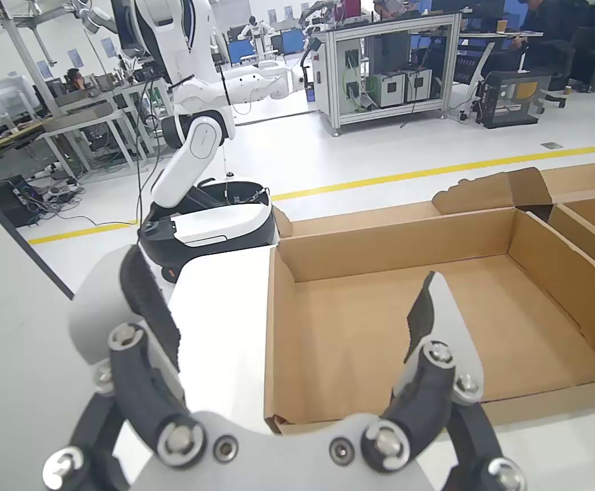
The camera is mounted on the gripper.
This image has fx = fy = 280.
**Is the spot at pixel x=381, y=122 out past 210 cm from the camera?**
Yes

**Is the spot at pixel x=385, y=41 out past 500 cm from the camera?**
No

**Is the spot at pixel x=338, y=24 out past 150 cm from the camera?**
Yes

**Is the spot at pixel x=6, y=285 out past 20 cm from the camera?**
Yes

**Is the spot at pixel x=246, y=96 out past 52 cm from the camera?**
Yes

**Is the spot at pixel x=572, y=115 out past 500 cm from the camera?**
No

